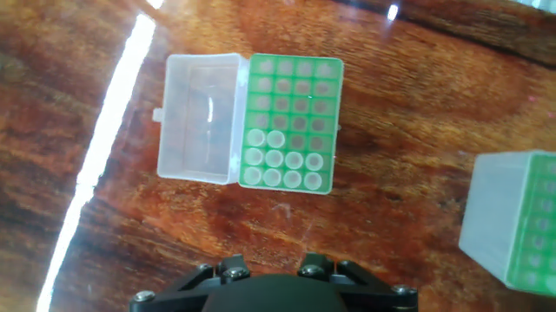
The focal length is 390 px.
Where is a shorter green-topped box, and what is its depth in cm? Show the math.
Pixel: (508, 229)
Edges: (507, 152), (507, 286)
Apparent size = 286 − 152 = 134 px
Actual size ≈ 12.7 cm
Distance = focal length × actual size ÷ apparent size = 390 × 12.7 ÷ 134 = 37.0 cm
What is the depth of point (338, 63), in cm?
35.3
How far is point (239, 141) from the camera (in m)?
0.36
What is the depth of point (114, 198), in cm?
50.3
